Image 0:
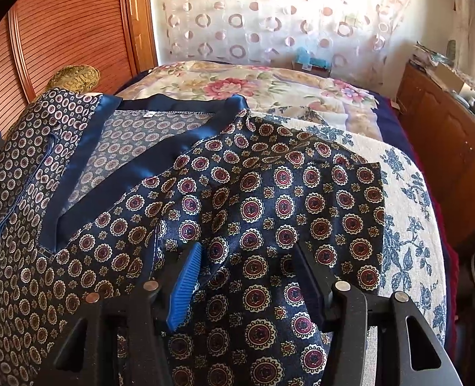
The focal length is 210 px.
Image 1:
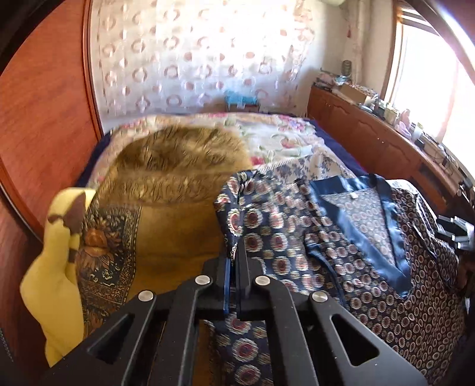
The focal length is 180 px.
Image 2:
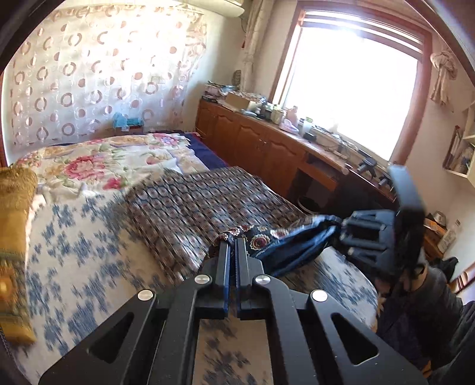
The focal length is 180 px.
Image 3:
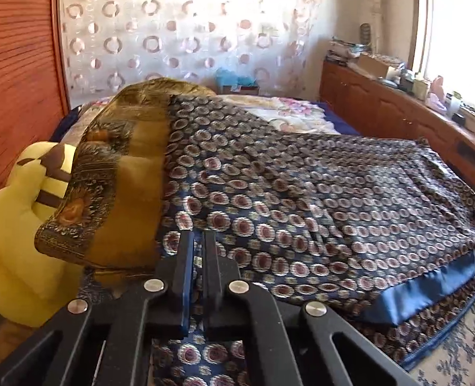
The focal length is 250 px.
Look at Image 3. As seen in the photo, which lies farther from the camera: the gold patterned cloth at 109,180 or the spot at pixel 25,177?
the spot at pixel 25,177
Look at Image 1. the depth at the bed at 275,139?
0.945 metres
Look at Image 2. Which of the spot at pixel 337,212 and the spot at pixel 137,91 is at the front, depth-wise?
the spot at pixel 337,212
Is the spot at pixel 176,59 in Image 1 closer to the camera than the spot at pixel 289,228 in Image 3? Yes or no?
no
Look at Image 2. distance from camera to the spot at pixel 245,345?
0.156 metres
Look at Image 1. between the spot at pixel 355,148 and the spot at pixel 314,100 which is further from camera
the spot at pixel 314,100
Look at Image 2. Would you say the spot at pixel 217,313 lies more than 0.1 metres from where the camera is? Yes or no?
no
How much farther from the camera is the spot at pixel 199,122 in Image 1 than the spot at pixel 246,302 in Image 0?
0.913 metres
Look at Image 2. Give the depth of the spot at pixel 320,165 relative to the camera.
1.210 metres
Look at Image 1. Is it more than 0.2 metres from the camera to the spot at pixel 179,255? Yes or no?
no
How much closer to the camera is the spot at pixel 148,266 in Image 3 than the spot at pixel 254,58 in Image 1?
1.227 metres
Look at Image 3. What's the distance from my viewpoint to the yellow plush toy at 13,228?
0.235 metres
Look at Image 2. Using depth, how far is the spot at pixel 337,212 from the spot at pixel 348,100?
1.207 metres
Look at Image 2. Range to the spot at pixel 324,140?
1.390 metres
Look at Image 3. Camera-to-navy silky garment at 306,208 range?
0.238 metres
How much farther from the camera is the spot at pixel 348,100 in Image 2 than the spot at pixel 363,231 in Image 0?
1.134 metres
